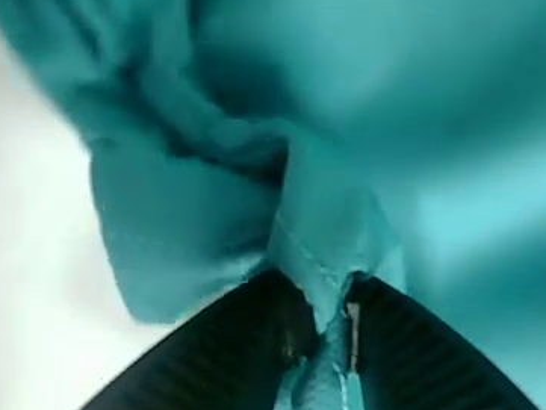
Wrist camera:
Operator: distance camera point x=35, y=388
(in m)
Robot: 0.206
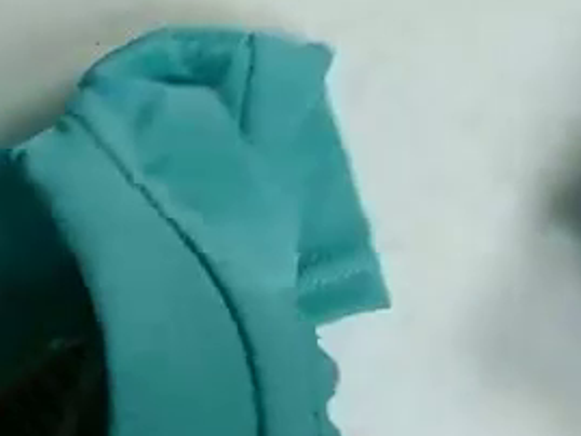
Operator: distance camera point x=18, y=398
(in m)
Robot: 0.111
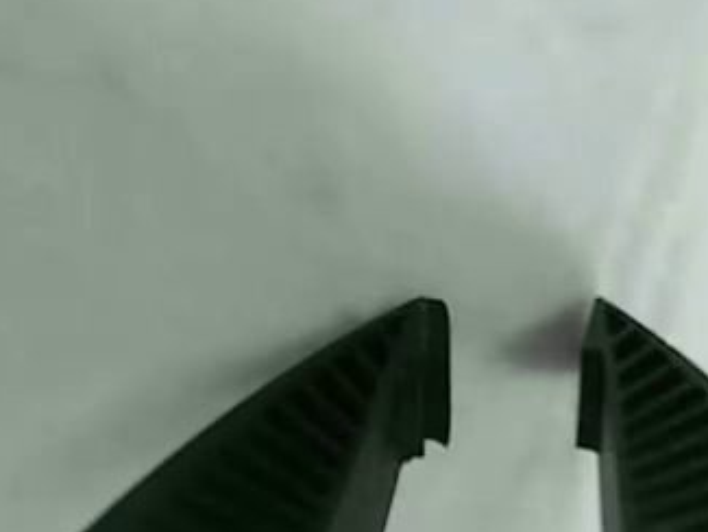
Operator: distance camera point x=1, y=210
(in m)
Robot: 0.117
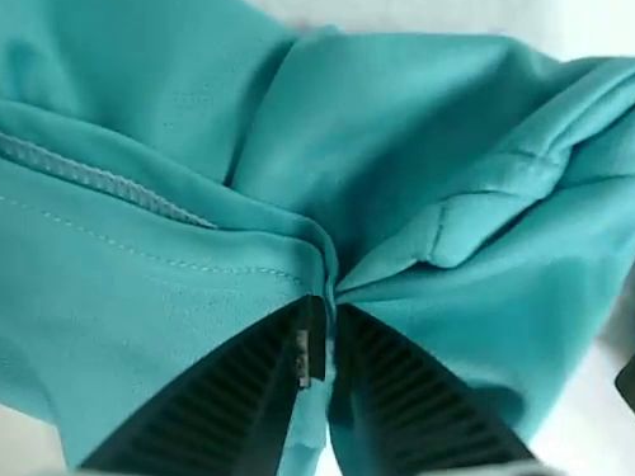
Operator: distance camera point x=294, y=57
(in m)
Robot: 0.128
